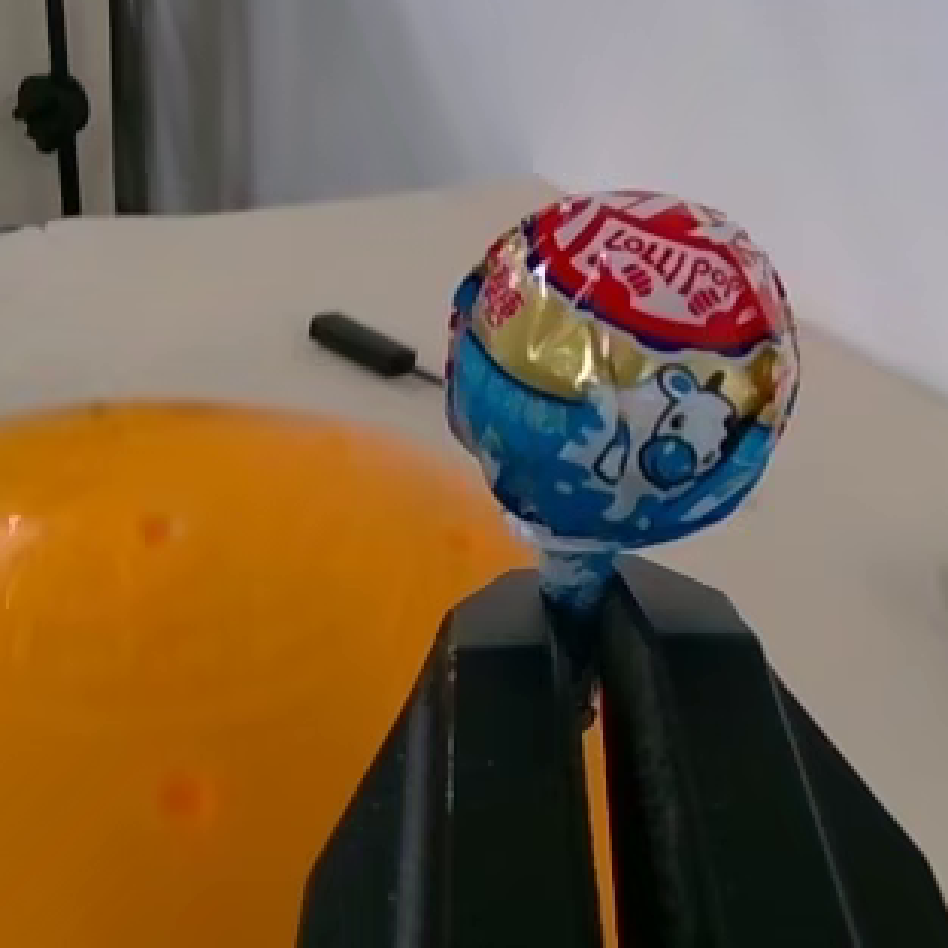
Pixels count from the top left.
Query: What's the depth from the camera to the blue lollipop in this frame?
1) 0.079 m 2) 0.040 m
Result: 1)
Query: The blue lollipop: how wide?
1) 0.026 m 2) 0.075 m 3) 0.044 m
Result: 1)
